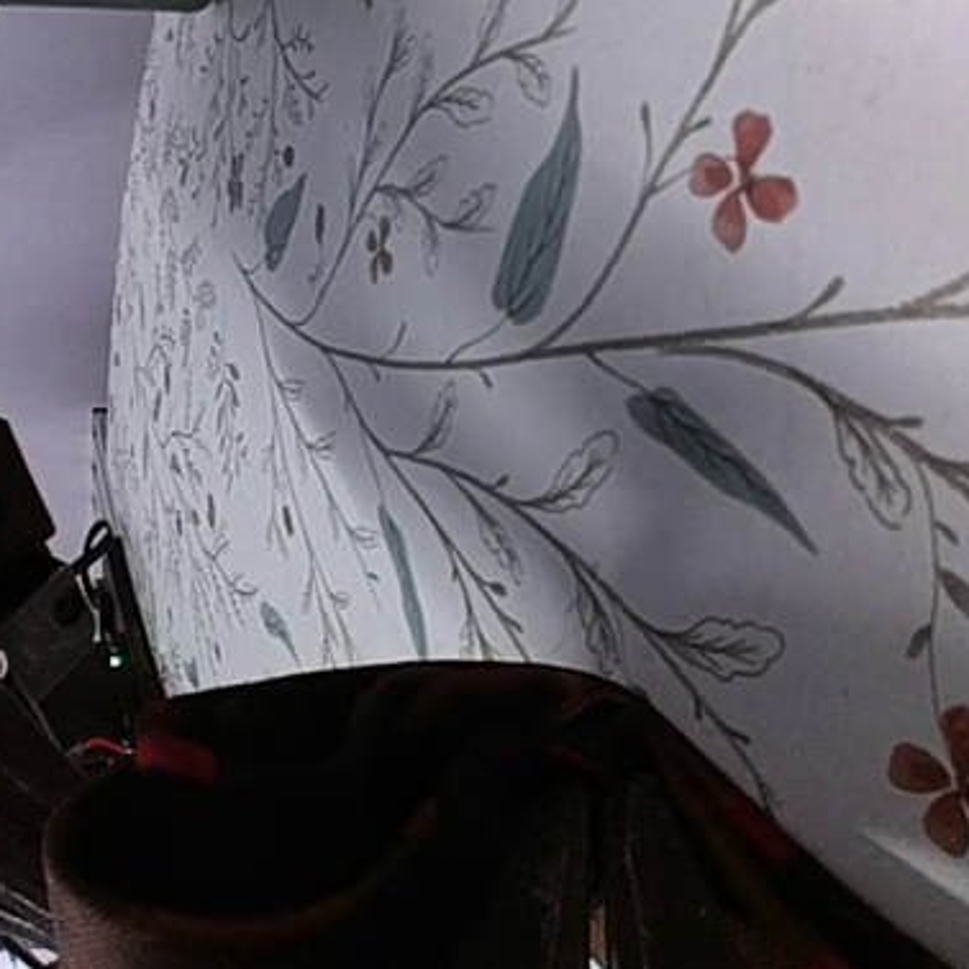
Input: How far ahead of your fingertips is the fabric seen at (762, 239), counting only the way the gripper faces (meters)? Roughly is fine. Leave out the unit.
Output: 0.02
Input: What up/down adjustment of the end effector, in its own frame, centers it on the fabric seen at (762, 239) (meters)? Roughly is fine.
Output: 0.06 up
